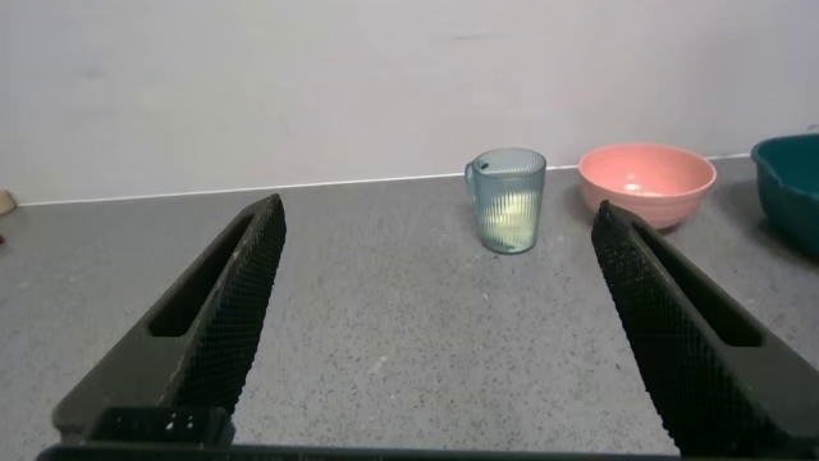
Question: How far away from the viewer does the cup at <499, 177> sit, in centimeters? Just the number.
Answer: 45

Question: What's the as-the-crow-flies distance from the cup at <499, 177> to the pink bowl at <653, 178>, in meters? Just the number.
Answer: 0.24

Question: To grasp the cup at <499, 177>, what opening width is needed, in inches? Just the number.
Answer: 3

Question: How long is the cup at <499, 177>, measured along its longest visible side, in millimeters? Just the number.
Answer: 128

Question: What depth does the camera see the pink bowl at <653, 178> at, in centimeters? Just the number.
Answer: 54

